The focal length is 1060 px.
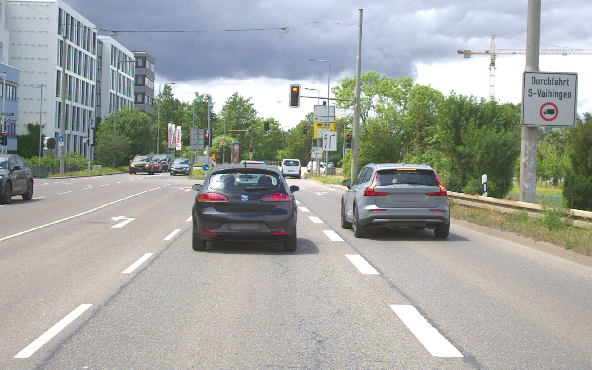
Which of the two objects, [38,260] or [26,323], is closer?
[26,323]

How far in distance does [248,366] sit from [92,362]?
3.86 ft

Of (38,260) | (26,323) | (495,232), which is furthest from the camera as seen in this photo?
(495,232)

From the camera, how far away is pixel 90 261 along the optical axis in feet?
51.7

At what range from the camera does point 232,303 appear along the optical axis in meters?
11.3

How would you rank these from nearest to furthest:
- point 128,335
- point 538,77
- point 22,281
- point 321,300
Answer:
point 128,335 → point 321,300 → point 22,281 → point 538,77

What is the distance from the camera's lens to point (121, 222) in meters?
25.3

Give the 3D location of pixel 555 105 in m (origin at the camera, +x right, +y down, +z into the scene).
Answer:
(5.93, -1.71, 23.95)

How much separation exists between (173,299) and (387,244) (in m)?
8.69

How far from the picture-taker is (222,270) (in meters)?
14.7

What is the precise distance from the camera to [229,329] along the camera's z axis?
9.58m

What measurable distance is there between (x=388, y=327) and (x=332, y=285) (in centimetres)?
325

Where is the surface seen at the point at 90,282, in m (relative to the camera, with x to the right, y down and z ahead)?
(-2.50, 1.25, 13.02)

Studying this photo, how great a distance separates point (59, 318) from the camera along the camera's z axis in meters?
10.2

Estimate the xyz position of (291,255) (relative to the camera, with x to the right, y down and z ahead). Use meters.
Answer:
(-0.04, 1.19, 17.21)

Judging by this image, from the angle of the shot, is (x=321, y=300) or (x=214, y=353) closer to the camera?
(x=214, y=353)

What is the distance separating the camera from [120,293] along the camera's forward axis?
12.1 meters

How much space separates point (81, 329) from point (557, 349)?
13.6 feet

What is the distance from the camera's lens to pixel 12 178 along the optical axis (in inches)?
1349

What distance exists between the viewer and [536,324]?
10088mm

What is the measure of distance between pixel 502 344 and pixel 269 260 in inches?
301

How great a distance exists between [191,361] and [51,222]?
1779 centimetres
